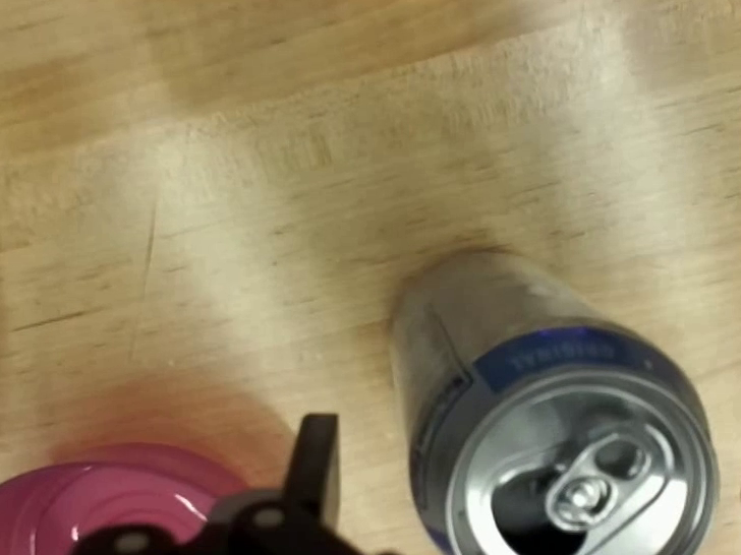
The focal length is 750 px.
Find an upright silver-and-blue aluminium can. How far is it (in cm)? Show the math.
Pixel: (561, 441)
Edge pixels: (407, 452), (703, 407)
Size in the image = sqrt((703 - 407)^2 + (452 - 407)^2) = 299 px
Physical size: about 6.2 cm
Depth = focal length * physical size / size in the image = 750 * 6.2 / 299 = 15.6 cm
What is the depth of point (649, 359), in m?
0.153
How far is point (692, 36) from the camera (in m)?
0.242
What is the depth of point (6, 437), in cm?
25.9
